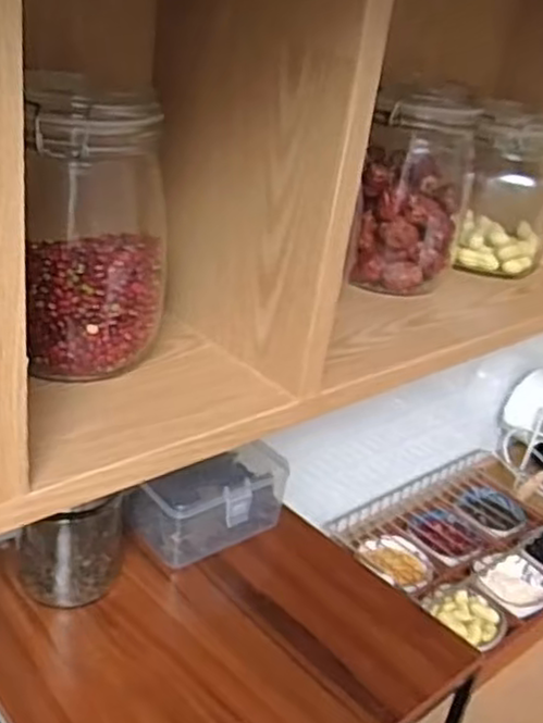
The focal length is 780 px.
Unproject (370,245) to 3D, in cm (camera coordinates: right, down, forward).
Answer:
(8.1, -9.6, 64.8)

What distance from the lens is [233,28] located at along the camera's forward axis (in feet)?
1.495

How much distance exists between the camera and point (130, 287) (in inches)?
17.40

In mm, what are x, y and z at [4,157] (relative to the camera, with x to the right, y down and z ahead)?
(-101, -77, 287)

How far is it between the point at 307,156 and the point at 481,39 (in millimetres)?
396

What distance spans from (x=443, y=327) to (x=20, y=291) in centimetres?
38.7

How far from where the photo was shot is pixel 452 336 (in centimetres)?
60.9

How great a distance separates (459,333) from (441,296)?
73mm

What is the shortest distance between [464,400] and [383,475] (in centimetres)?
21.1

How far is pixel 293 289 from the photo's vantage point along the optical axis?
46.3cm

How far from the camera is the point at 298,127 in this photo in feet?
1.425

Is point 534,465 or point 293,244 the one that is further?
point 534,465

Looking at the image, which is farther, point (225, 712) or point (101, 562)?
point (101, 562)

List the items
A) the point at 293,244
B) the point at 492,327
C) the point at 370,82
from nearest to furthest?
the point at 370,82 < the point at 293,244 < the point at 492,327

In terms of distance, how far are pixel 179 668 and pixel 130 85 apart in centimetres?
39.4

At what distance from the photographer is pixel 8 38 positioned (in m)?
0.270

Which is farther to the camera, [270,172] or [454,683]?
[454,683]

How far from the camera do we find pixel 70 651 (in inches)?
20.37

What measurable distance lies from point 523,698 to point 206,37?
0.768 m

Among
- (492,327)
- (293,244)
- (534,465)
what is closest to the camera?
(293,244)

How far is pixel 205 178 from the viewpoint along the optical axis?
0.506 meters

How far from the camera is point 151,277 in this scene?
17.91 inches

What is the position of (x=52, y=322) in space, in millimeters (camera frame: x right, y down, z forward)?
(-122, -22, 427)
